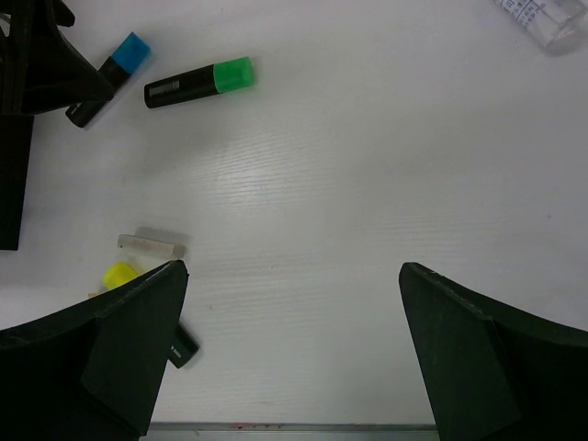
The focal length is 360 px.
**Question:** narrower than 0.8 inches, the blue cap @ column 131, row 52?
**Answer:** No

